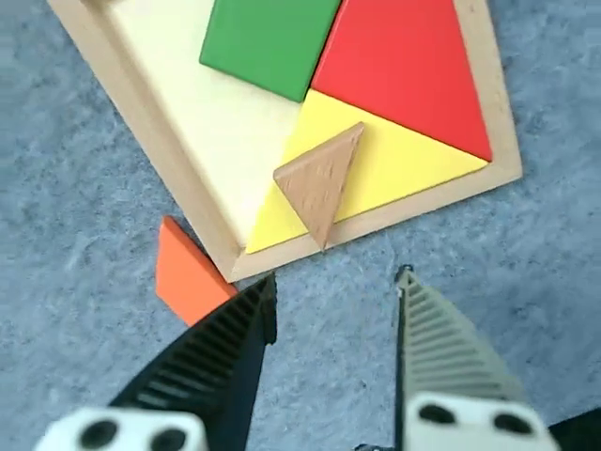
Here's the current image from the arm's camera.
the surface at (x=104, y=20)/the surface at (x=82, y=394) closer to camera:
the surface at (x=104, y=20)
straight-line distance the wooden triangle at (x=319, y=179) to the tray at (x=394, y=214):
3.6 cm
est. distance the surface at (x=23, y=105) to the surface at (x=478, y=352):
16.6 cm
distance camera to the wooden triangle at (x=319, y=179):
14.2 cm
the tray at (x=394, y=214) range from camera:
16.0 cm
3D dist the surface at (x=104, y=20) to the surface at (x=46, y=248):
9.7 cm
